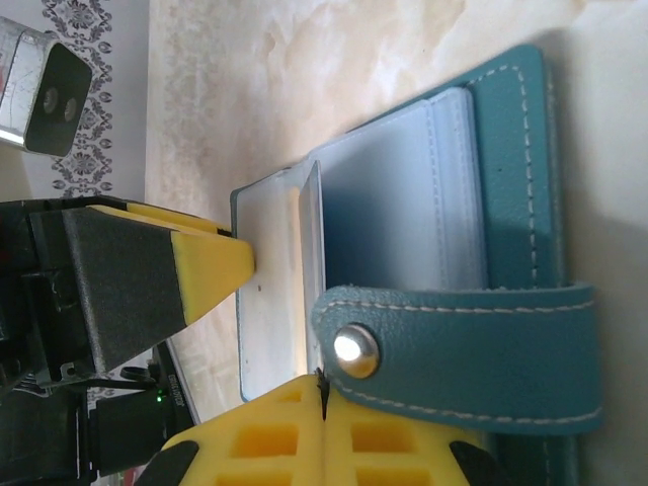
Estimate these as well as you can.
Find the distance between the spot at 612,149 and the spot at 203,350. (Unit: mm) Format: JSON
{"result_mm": 275}
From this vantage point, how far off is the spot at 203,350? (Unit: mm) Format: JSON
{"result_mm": 286}
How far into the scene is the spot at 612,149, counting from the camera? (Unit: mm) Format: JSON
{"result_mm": 63}
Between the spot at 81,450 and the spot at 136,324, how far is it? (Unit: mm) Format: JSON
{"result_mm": 239}
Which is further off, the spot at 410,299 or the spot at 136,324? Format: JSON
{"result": "spot at 136,324"}
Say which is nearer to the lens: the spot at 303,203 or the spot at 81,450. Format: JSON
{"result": "spot at 303,203"}
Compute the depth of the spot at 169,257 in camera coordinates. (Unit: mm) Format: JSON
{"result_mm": 141}
